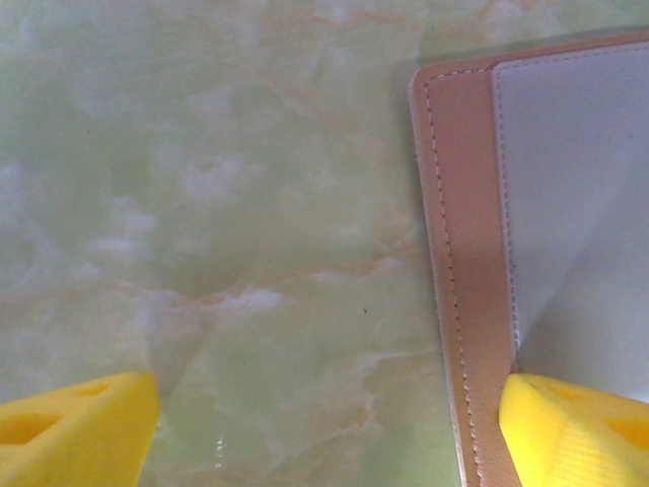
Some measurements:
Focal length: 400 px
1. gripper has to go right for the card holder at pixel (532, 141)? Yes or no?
Yes
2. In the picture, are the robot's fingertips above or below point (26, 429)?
Above
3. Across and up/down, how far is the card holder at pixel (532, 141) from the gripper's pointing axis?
Right 0.047 m, then up 0.048 m
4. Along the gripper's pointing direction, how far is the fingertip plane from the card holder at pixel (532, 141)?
0.024 m
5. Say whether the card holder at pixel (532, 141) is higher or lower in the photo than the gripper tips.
Higher
